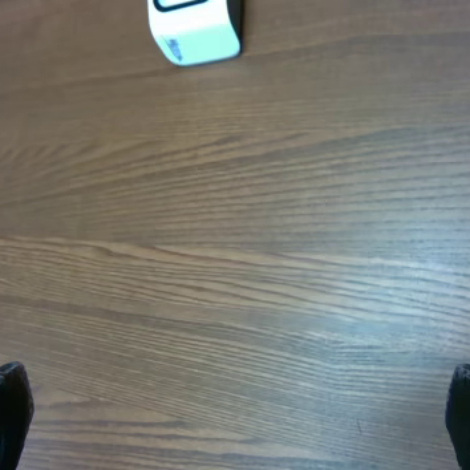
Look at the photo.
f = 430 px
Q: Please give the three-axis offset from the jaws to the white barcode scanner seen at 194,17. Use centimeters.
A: Left: 4.5cm, up: 8.5cm, forward: 40.8cm.
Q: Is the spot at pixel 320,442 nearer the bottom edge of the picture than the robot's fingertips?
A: Yes.
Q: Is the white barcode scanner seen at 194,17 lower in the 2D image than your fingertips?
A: No.
